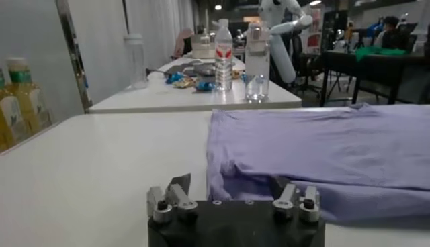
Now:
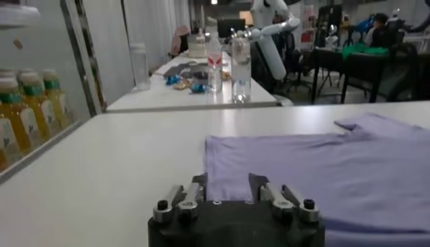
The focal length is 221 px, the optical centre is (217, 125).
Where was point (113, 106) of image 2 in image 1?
[99, 105]
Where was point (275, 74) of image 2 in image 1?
[284, 77]
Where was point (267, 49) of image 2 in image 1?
[276, 49]
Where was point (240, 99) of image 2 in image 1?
[255, 98]
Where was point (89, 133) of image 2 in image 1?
[56, 140]
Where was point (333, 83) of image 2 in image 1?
[342, 88]
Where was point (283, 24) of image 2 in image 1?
[295, 22]
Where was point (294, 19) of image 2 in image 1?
[306, 17]
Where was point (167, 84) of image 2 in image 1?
[167, 82]
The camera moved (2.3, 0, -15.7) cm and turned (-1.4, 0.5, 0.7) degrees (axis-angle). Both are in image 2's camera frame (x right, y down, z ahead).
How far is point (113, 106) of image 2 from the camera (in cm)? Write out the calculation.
Match in image 1: (99, 105)
Lens distortion: small
Without the rotation = (99, 105) rotated by (1.4, -0.5, -0.7) degrees = (96, 101)
Disparity in x = 96 - 113 = -17 px
Pixels from centre = 96 - 217 = -121 px
Depth = (focal length * move right - pixels from centre * move ahead) / disparity = (221 * 2.3 - (-121) * (-15.7)) / (-17) = (508.3 - 1899.7) / (-17) = -1391.4 / (-17) = 81.8 cm
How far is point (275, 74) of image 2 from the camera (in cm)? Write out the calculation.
Match in image 1: (284, 77)
Lens distortion: small
Without the rotation = (284, 77) rotated by (1.4, -0.5, -0.7) degrees = (282, 71)
Disparity in x = 282 - 275 = 7 px, too small to triangulate
Estimated depth ≈ 227.7 cm
